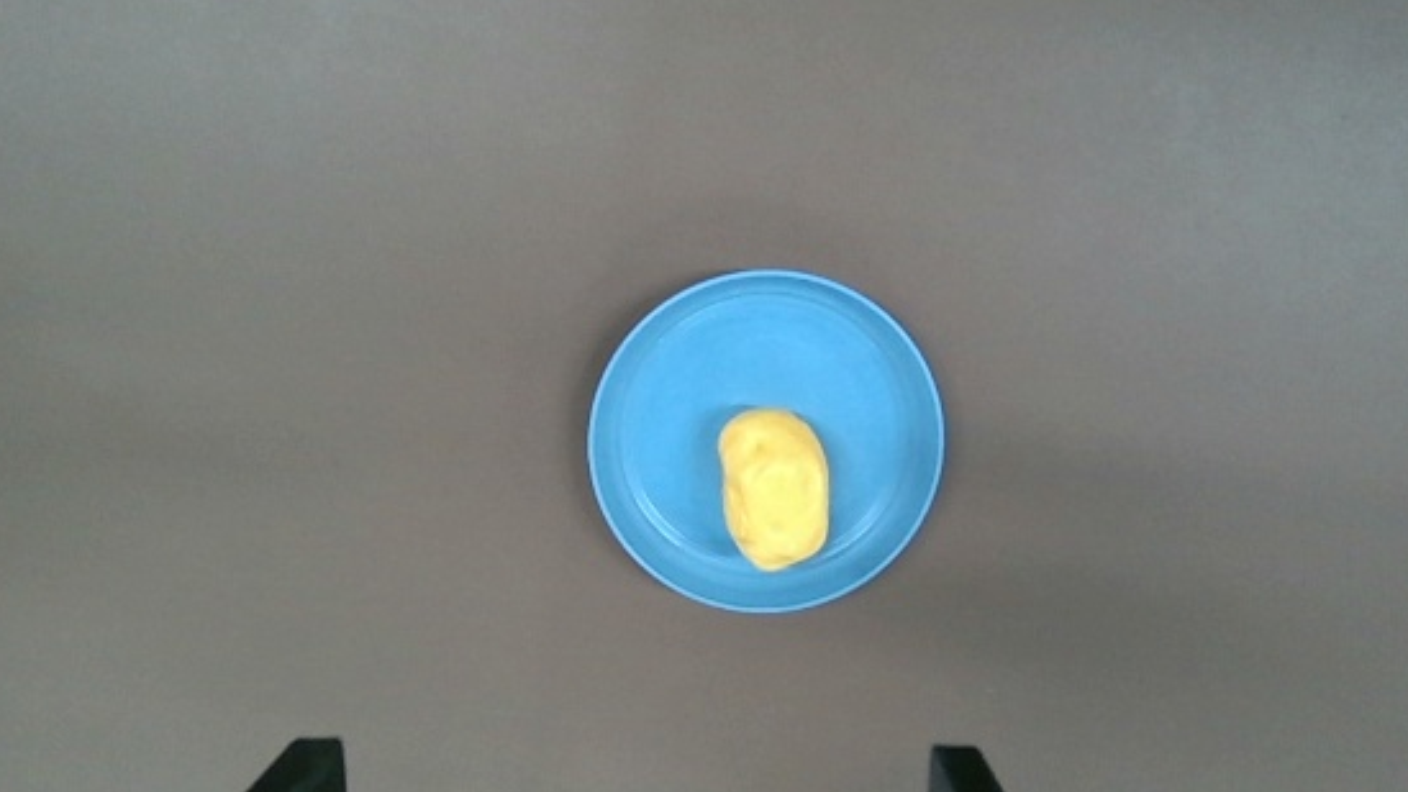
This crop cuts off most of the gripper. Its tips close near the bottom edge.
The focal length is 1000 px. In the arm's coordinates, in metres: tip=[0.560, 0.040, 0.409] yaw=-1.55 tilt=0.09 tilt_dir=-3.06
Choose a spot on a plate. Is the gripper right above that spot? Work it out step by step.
Plate: at (655, 388)
Spot straight below the gripper: (680, 368)
Error right in the image ~ -0.014 m
Error up in the image ~ -0.011 m
Image right, in the arm's axes = (cos(yaw), sin(yaw)) = (cos(-1.55), sin(-1.55)) = (0.021, -1.000)
Image up, in the arm's axes = (-sin(yaw), cos(yaw)) = (1.000, 0.021)
Move = error right * image right + error up * image up = -0.014 * (0.021, -1.000) + (-0.011) * (1.000, 0.021) = (-0.011, 0.014) m
Target = tip + move = (0.560, 0.040) + (-0.011, 0.014) = (0.549, 0.054) m
Distance to move = sqrt((-0.011)**2 + 0.014**2) = 0.018 m
Lined up (within 0.02 m)? 0.018 < 0.02, so yes
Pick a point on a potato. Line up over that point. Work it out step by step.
Potato: at (773, 485)
Spot straight below the gripper: (680, 368)
Error right in the image ~ 0.049 m
Error up in the image ~ -0.058 m
Image right, in the arm's axes = (cos(yaw), sin(yaw)) = (cos(-1.55), sin(-1.55)) = (0.021, -1.000)
Image up, in the arm's axes = (-sin(yaw), cos(yaw)) = (1.000, 0.021)
Move = error right * image right + error up * image up = 0.049 * (0.021, -1.000) + (-0.058) * (1.000, 0.021) = (-0.057, -0.050) m
Target = tip + move = (0.560, 0.040) + (-0.057, -0.050) = (0.503, -0.010) m
Distance to move = sqrt((-0.057)**2 + (-0.050)**2) = 0.076 m
Already lined up (within 0.02 m)? 0.076 >= 0.02, so no
